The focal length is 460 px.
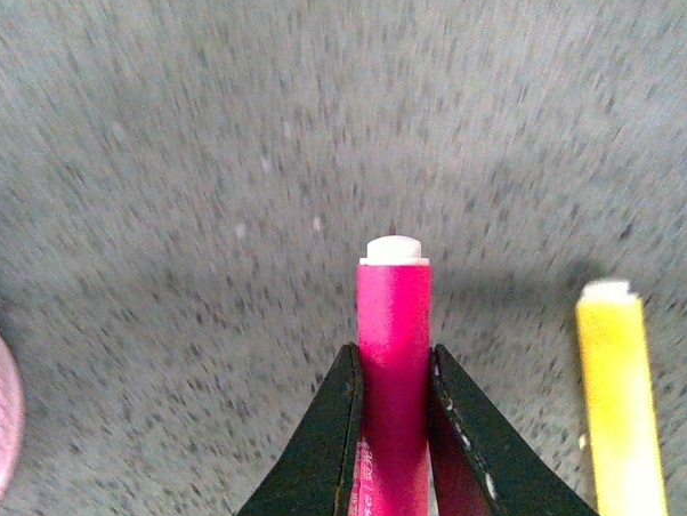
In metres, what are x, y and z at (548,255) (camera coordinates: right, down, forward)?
(0.064, -0.001, 0.142)

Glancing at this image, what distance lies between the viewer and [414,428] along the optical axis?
8.6 cm

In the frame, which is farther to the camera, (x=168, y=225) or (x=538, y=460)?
(x=168, y=225)

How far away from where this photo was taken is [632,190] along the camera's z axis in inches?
5.63

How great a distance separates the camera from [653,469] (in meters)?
0.114

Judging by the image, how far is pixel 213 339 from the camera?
14.9cm

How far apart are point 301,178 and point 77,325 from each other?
9.2cm

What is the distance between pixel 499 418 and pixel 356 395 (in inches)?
0.96

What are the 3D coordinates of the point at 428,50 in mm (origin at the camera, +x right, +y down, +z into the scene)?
(30, -72, 158)

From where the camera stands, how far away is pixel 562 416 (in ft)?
0.438

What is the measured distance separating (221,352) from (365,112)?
94 mm

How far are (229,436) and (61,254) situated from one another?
0.088 metres

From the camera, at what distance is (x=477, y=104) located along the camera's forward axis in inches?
6.04

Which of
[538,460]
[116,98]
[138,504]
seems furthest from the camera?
[116,98]

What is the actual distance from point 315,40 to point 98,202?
0.097 m

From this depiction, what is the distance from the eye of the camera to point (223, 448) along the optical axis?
5.61 inches

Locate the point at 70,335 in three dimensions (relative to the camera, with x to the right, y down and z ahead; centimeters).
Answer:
(-9.4, 2.6, 15.4)

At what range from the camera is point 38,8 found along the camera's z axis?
0.586 feet

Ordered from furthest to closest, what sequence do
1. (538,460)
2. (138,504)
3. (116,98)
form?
(116,98), (138,504), (538,460)

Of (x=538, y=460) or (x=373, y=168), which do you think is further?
(x=373, y=168)

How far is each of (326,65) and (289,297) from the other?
83mm

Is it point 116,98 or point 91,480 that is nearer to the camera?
point 91,480

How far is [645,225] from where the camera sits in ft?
0.461
